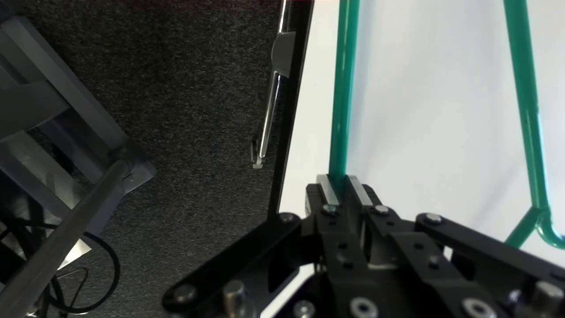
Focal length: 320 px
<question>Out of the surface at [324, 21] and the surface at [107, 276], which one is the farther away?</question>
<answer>the surface at [107, 276]</answer>
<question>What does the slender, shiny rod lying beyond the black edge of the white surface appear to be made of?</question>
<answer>It appears to be made of metal.</answer>
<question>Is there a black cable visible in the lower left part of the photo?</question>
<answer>Yes, a black cable is visible in the lower left part of the photo.</answer>
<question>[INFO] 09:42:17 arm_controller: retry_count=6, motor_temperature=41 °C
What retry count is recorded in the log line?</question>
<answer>A retry count of 6.</answer>
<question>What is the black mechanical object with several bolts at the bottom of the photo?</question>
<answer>It is a gripper.</answer>
